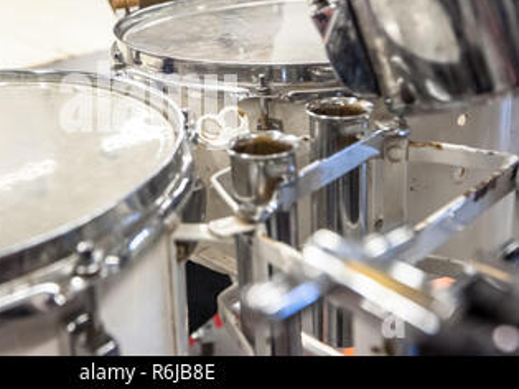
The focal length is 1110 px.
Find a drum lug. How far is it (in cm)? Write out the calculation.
Position in the image: (88, 315)
Edges: (86, 241), (91, 355)
Size in pixels = sqrt((91 - 86)^2 + (355 - 241)^2) = 114 px
True size: about 7.9 cm
Distance from the camera = focal length * true size / size in pixels = 1110 * 7.9 / 114 = 76.9 cm
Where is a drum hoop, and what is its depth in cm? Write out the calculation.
Position in the image: (218, 66)
Edges: (114, 33), (331, 68)
Size in pixels = sqrt((331 - 114)^2 + (68 - 33)^2) = 220 px
True size: about 21.1 cm
Distance from the camera = focal length * true size / size in pixels = 1110 * 21.1 / 220 = 106.5 cm
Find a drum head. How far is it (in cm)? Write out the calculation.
Position in the image: (228, 35)
Edges: (116, 33), (320, 37)
Size in pixels = sqrt((320 - 116)^2 + (37 - 33)^2) = 204 px
True size: about 23.8 cm
Distance from the camera = focal length * true size / size in pixels = 1110 * 23.8 / 204 = 129.5 cm
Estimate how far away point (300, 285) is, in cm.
77.2
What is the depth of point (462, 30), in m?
0.803
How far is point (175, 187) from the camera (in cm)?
85.4
